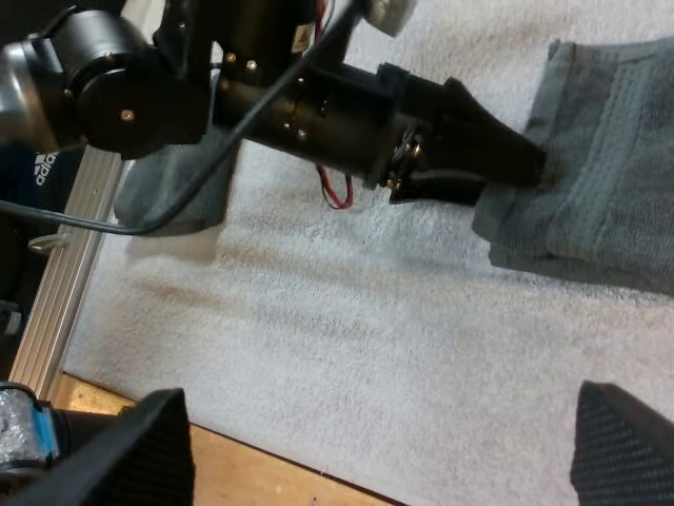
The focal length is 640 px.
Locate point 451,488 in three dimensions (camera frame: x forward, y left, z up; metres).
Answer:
(0.401, -0.066, -0.140)

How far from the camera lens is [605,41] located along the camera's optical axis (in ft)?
1.367

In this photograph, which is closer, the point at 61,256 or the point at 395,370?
the point at 395,370

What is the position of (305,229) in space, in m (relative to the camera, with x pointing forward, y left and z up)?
(0.549, 0.033, 0.029)

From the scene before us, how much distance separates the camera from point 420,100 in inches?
13.43

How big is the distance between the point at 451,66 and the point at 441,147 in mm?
164

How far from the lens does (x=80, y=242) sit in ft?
2.643

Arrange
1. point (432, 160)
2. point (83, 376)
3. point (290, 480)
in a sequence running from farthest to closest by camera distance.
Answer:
point (83, 376), point (290, 480), point (432, 160)

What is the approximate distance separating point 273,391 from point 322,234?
0.443ft

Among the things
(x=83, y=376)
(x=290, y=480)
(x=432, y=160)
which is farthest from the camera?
(x=83, y=376)

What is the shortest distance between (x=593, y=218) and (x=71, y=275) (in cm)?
65.0

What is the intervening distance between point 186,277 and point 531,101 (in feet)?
1.215

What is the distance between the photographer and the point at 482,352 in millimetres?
411

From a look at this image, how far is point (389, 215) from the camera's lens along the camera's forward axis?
0.491 metres

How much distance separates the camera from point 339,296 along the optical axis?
503mm

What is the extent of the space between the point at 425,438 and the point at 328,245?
0.588ft

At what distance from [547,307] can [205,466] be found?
33.7cm

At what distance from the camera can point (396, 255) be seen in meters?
0.477

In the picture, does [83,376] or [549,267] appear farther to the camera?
[83,376]

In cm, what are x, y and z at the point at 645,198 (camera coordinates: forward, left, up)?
(35.3, -16.4, 3.6)

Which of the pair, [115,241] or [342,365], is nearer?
[342,365]

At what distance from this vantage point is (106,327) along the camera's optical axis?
28.19 inches

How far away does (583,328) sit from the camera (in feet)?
1.223
